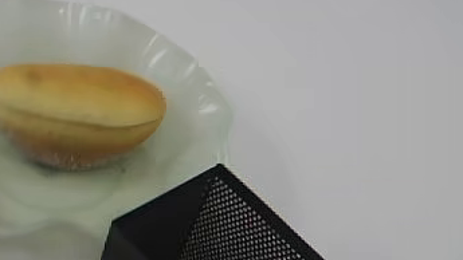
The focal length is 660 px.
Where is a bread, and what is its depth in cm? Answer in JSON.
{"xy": [73, 117], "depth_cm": 40.3}
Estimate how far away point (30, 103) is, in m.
0.400
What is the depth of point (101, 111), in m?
0.406
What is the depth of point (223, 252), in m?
0.350
